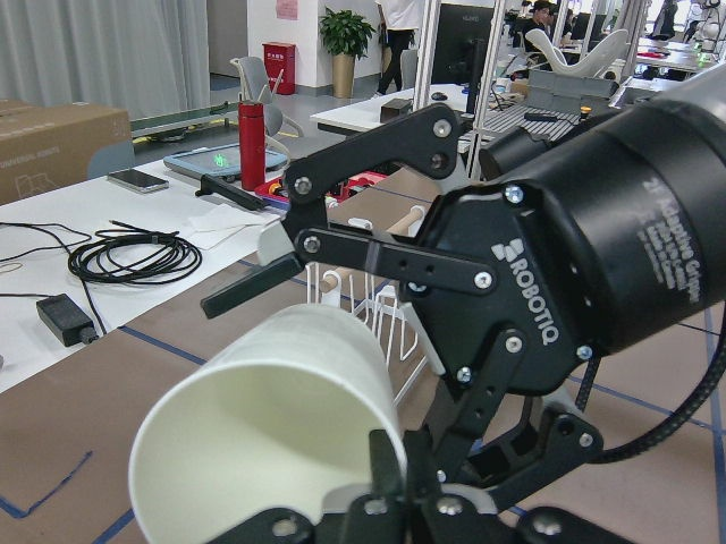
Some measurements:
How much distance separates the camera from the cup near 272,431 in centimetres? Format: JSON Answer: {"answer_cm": 21.2}
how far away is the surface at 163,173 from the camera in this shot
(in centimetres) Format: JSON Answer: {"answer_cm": 142.5}
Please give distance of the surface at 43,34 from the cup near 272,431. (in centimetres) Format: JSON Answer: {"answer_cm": 392.8}
